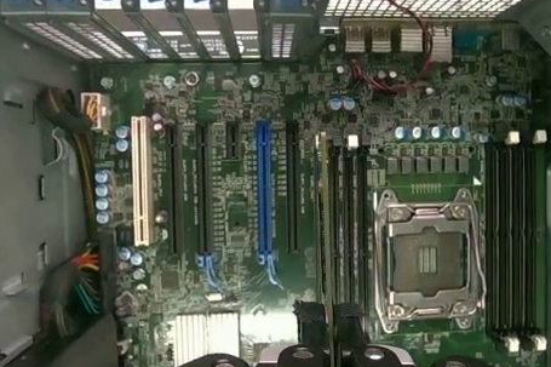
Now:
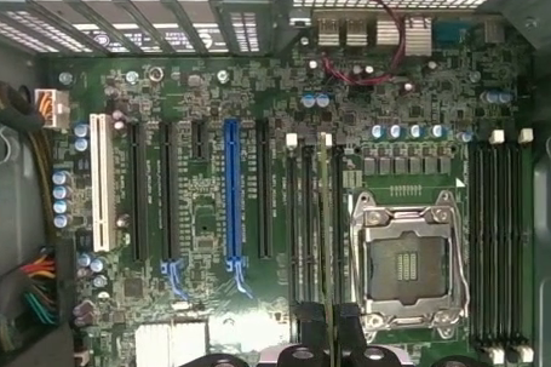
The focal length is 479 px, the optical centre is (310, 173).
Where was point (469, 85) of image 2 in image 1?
[485, 89]
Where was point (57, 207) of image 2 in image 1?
[99, 204]
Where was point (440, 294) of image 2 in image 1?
[458, 287]
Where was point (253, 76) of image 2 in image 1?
[283, 81]
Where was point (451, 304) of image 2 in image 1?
[468, 296]
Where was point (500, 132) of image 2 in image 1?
[516, 133]
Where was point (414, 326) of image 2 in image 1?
[434, 316]
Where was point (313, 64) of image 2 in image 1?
[340, 70]
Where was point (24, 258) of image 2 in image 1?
[72, 251]
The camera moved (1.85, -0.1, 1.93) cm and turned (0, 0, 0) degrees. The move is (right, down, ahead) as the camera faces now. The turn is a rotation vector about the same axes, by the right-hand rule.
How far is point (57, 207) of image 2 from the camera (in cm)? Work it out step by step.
Same point in image 1: (99, 204)
Lens distortion: small
Without the rotation = (99, 204) rotated by (0, 0, 0) degrees = (99, 204)
Disparity in x = 99 - 57 = 42 px
Pixels from centre = 99 - 310 = -211 px
Depth = (focal length * move right - pixels from centre * move ahead) / disparity = (479 * 1.85 - (-211) * 1.93) / 42 = (886.15 - (-407.23)) / 42 = 1293.38 / 42 = 30.8 cm
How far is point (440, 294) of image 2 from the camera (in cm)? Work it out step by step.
Same point in image 1: (458, 287)
Lens distortion: small
Without the rotation = (458, 287) rotated by (0, 0, 0) degrees = (458, 287)
Disparity in x = 458 - 440 = 18 px
Pixels from centre = 458 - 310 = 148 px
Depth = (focal length * move right - pixels from centre * move ahead) / disparity = (479 * 1.85 - 148 * 1.93) / 18 = (886.15 - 285.64) / 18 = 600.51 / 18 = 33.4 cm
